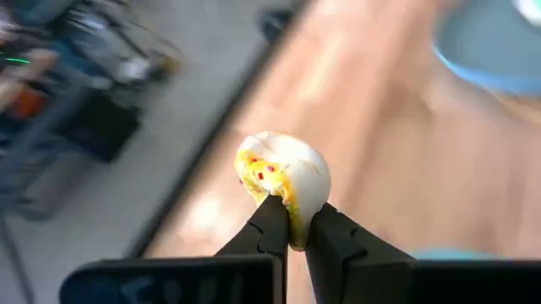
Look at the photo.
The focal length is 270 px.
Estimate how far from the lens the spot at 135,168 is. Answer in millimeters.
2220 mm
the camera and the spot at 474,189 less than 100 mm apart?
no
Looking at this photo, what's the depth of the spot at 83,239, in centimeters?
201.1 cm
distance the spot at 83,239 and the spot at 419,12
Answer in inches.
96.1 in
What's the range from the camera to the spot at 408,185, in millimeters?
259 mm
